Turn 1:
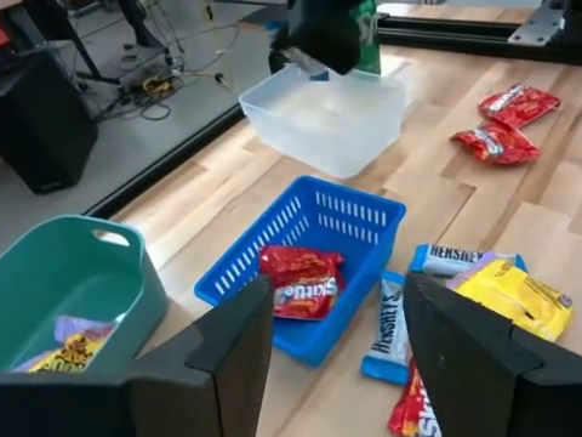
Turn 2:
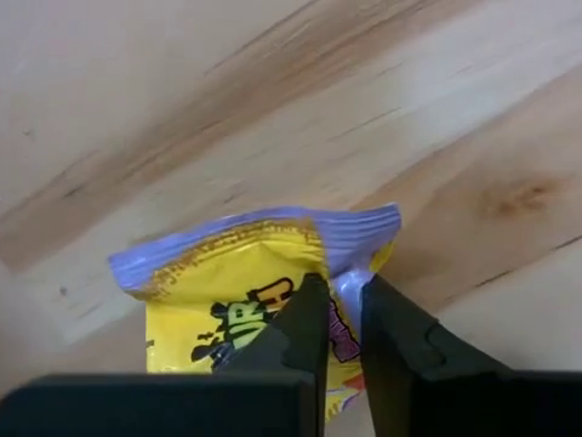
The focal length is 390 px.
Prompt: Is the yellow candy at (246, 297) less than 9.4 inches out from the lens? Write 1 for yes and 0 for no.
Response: 1

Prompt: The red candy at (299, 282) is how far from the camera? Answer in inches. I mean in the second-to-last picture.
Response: About 13.5 inches.

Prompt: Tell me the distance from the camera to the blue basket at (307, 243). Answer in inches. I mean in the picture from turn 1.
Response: About 15.2 inches.

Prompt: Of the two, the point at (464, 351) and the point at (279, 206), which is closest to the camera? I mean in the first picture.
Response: The point at (464, 351).

